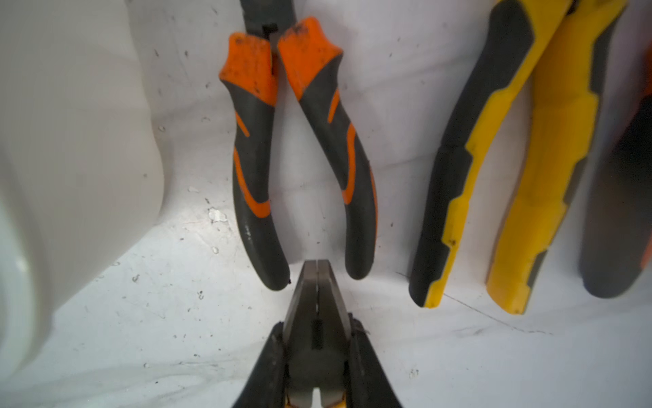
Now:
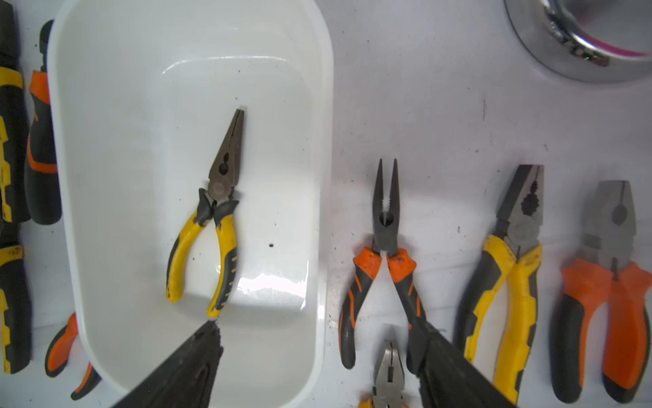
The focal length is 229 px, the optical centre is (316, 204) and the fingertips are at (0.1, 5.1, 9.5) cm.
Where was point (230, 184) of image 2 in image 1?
out of view
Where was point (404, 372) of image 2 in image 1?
[344, 288]
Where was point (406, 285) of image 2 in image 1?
[321, 98]
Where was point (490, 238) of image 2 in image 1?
out of view
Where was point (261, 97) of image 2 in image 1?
out of view
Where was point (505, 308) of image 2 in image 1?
[522, 149]
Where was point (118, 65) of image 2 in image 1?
out of view
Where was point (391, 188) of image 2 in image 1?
out of view
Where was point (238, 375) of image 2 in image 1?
out of view
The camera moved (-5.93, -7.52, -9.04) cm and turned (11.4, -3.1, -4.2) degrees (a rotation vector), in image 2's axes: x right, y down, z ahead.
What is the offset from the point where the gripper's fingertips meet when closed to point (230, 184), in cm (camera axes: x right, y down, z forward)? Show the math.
Same point in image 1: out of view, so can't triangulate
Depth by eye ≈ 18.4 cm
Right of the camera = (x - centre x) * depth / focal length = (230 - 316) * 18.4 / 229 = -6.9 cm
Down from the camera = (y - centre y) * depth / focal length = (184 - 204) * 18.4 / 229 = -1.6 cm
Offset = (right, down, depth) - fingertips = (-6.9, -1.6, 18.4) - (0.1, 5.1, 9.5) = (-7.0, -6.7, 8.9) cm
Would closing now pinch that exact spot? no
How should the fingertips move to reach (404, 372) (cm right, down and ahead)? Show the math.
Same point in image 1: (344, 288)
Lens distortion: small
Without the rotation = (344, 288) rotated by (-11.4, 3.1, 4.2) degrees = (352, 348)
Shift in x = 352 - 404 = -52 px
Pixels from centre = 352 - 316 = 36 px
Depth = (focal length * move right - pixels from centre * move ahead) / shift = (229 * (-5.93) - 36 * (-9.04)) / (-52) = (-1357.97 - (-325.44)) / (-52) = -1032.53 / (-52) = 19.9 cm
Right of the camera ≈ 7.8 cm
Down from the camera ≈ 13.6 cm
Offset = (right, down, depth) - fingertips = (7.8, 13.6, 19.9) - (0.1, 5.1, 9.5) = (7.7, 8.5, 10.4) cm
Would closing now pinch that exact spot? no
